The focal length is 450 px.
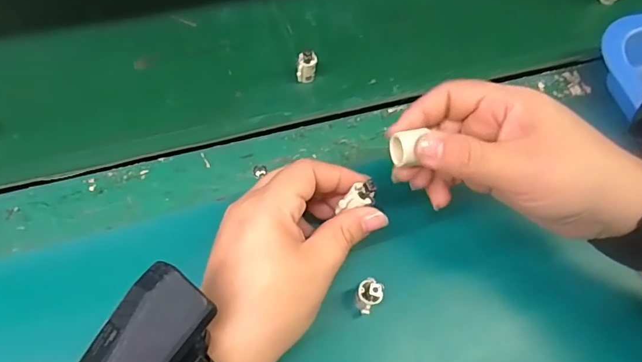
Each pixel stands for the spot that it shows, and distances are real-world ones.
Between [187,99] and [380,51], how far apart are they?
16.8cm

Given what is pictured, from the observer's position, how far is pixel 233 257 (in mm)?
217

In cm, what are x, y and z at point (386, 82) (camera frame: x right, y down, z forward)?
(5.4, -8.1, 37.4)

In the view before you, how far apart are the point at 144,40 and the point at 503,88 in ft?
0.948

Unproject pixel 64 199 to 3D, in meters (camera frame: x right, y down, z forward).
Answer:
(-0.170, 0.012, 0.297)

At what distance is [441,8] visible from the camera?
0.426 metres

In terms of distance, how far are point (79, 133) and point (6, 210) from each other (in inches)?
2.85

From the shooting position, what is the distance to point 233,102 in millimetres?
353

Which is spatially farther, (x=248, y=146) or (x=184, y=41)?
(x=184, y=41)

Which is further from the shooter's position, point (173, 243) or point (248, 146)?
point (248, 146)

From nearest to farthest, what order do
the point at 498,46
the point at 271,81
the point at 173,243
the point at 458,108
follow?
the point at 458,108 < the point at 173,243 < the point at 271,81 < the point at 498,46

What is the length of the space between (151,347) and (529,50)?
1.279 feet

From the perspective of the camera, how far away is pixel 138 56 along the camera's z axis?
368 mm

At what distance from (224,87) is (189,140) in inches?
2.24

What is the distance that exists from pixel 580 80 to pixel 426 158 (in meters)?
0.232

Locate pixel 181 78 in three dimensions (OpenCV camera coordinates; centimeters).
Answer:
(-11.2, -8.2, 36.0)

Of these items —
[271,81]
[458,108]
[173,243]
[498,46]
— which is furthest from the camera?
[498,46]

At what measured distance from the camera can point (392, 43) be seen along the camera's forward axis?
0.399 m

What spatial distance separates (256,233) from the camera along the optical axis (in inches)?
8.60

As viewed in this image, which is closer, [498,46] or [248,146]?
[248,146]

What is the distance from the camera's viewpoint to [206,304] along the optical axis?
19.2cm

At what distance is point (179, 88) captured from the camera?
1.167 feet

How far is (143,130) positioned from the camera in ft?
1.091
